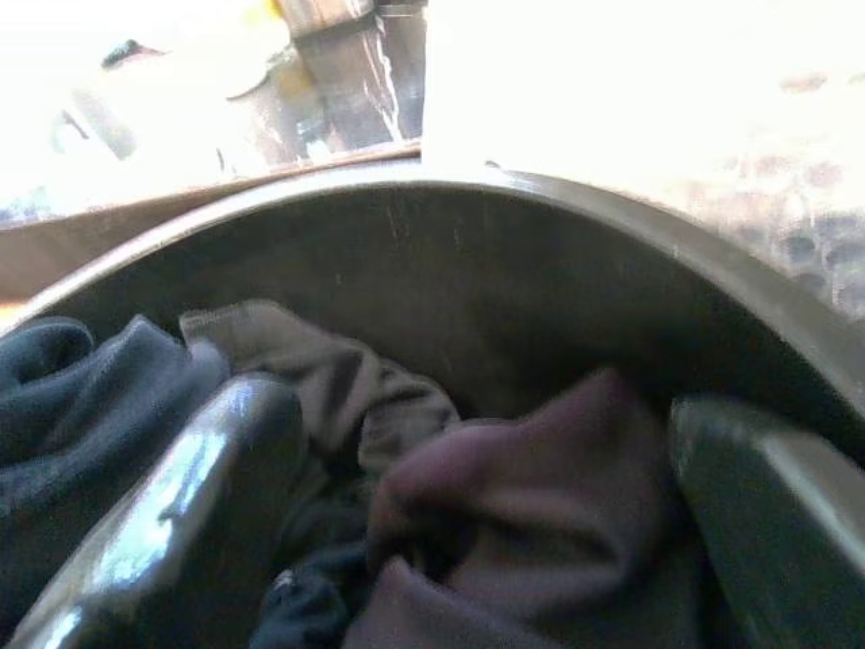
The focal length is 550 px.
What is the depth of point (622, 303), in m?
0.132
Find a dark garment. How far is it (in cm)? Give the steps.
Pixel: (538, 530)
Endpoints: (372, 510), (685, 508)
Apparent size = √((685 − 372)² + (510 − 508)²) = 313 px
Physical size ≈ 6.4 cm
Depth = focal length × physical size / apparent size = 550 × 6.4 / 313 = 11.2 cm
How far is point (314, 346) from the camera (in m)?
0.197
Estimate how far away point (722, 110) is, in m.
0.117
